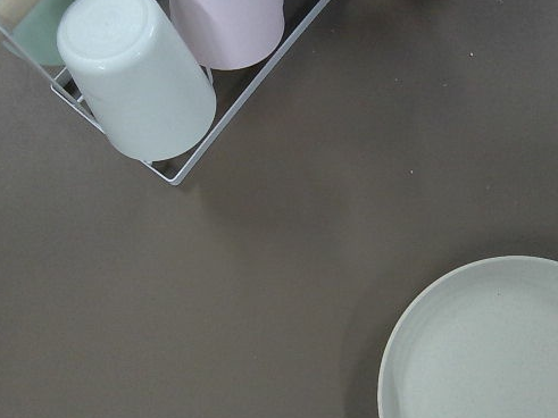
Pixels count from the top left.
> What's the spatial distance between the spot at pixel (344, 399) and the spot at pixel (434, 306)?
A: 0.062 m B: 0.095 m
B: 0.095 m
> Is the spot at pixel (527, 300) less than 0.18 m out from the lens?
A: No B: Yes
A: No
> What is the distance between the camera and the spot at pixel (434, 306)?
A: 0.382 m B: 0.114 m C: 0.700 m D: 0.208 m
A: 0.382 m
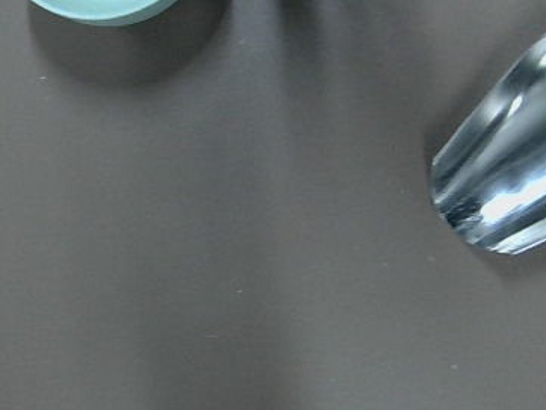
> What's the spatial distance between the spot at pixel (235, 183) and the spot at pixel (226, 127)?
A: 0.017 m B: 0.036 m
B: 0.036 m
> Is the spot at pixel (226, 127) less than 0.19 m out from the lens?
A: Yes B: No
B: No
> What is the distance between the camera and the spot at pixel (380, 336)?
A: 0.422 m B: 0.063 m C: 0.119 m D: 0.224 m
A: 0.422 m
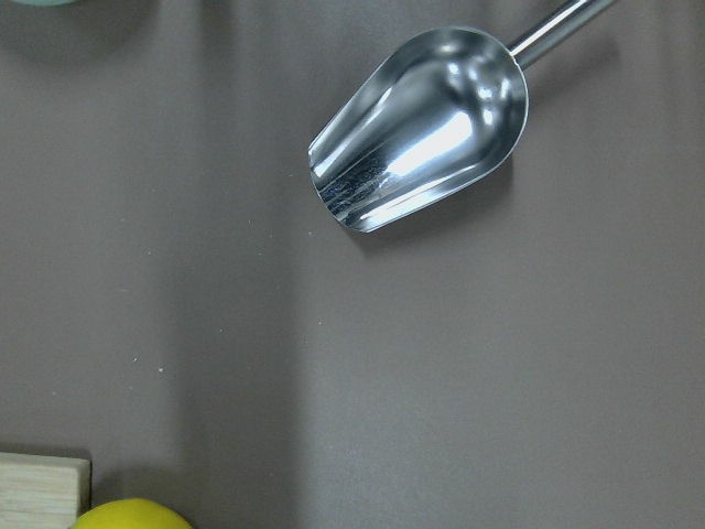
> What's the spatial distance between the spot at pixel (518, 338) and the spot at pixel (572, 316)?
A: 0.070 m B: 0.040 m
B: 0.040 m
> Is the spot at pixel (572, 316) less than 0.15 m out from the lens?
A: Yes B: No
B: No
> What is the distance between the camera and the spot at pixel (76, 420)?
A: 0.907 m B: 1.421 m C: 0.369 m D: 0.579 m
C: 0.369 m
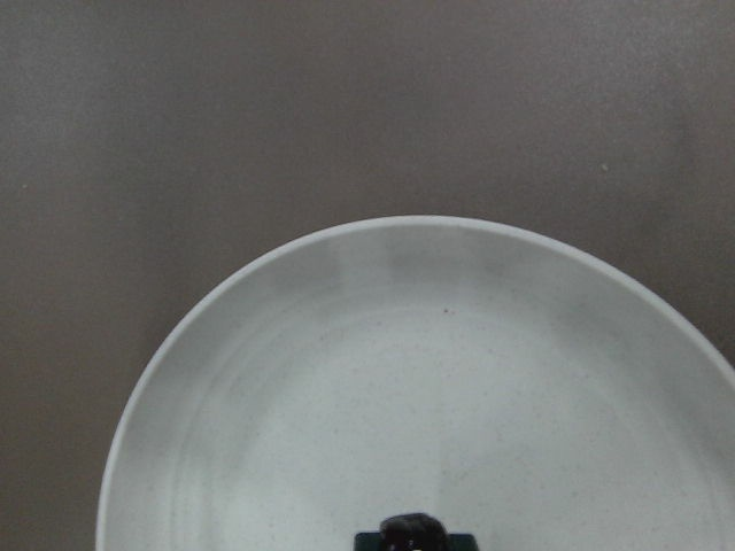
> What's the spatial distance between the spot at pixel (611, 302) and the spot at pixel (670, 21)?
A: 0.100 m B: 0.156 m C: 0.244 m
A: 0.100 m
> Is the spot at pixel (446, 258) less than 0.09 m out from the lens?
A: No B: Yes
A: No
> What is the distance between the camera and the spot at pixel (18, 331)?
A: 0.106 m B: 0.222 m
B: 0.222 m
